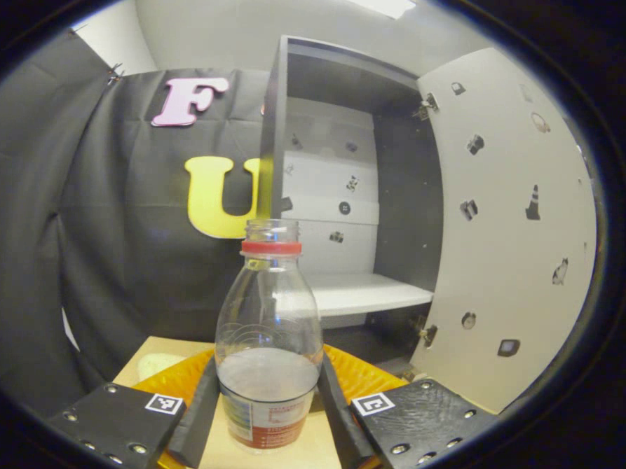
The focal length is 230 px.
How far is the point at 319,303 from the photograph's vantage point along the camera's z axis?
38.1 cm

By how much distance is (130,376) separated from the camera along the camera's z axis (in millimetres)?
341

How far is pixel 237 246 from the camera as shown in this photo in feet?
2.364

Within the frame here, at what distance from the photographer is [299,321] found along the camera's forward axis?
0.336 feet

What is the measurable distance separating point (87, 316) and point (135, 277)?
31.0 cm

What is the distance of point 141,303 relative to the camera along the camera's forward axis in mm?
570

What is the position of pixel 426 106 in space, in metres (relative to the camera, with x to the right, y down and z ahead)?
(0.312, -0.363, 0.426)

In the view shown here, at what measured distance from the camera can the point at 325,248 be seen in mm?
666

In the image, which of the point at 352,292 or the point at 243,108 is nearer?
the point at 352,292

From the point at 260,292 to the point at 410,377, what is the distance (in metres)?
0.560

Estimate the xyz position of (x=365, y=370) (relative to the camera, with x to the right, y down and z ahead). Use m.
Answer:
(0.034, 0.086, 0.103)

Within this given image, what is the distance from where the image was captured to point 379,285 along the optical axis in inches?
21.39

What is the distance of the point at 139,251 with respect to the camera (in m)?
0.574

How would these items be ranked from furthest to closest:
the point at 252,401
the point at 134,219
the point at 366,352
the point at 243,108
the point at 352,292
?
1. the point at 243,108
2. the point at 134,219
3. the point at 366,352
4. the point at 352,292
5. the point at 252,401

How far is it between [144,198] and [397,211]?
812 mm

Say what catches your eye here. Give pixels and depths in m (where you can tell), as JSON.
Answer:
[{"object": "worktop", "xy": [270, 465]}, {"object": "cabinet door", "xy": [512, 229]}, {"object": "bottle", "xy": [268, 347], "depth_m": 0.093}]

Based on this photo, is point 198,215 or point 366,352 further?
point 198,215

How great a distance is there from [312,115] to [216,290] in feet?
2.454
